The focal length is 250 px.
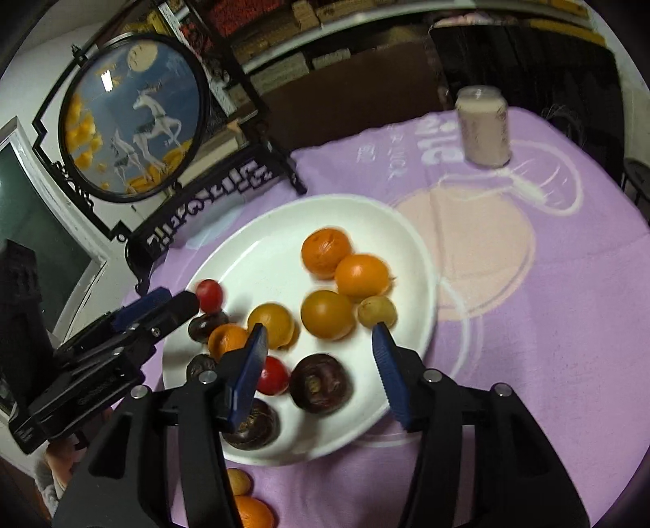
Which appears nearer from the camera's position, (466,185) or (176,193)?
(466,185)

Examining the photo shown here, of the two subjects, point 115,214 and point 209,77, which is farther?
point 115,214

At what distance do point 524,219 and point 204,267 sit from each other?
34.2cm

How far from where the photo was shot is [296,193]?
14.51 inches

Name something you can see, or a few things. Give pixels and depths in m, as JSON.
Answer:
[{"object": "yellow-orange fruit", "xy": [327, 314], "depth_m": 0.159}, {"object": "small red tomato", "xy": [273, 375], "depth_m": 0.153}, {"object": "pale can", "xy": [484, 126], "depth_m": 0.197}]

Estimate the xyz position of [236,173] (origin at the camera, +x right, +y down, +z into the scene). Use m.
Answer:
(-0.147, -0.159, 0.394)

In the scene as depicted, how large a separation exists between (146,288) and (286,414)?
426mm

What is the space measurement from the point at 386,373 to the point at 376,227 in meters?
0.144

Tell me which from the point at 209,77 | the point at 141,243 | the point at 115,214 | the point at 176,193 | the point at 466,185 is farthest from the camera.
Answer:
the point at 115,214

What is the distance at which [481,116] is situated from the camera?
0.191 meters

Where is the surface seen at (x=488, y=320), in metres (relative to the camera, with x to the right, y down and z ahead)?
(0.113, 0.038, 0.139)

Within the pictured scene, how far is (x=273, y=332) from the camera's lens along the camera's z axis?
17.6 centimetres

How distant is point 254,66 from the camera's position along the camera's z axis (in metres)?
0.769

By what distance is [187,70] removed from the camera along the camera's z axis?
0.812 feet

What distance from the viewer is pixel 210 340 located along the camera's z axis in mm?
179

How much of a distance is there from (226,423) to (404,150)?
378mm

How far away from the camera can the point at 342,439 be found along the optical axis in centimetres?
10.4

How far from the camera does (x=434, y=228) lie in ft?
0.695
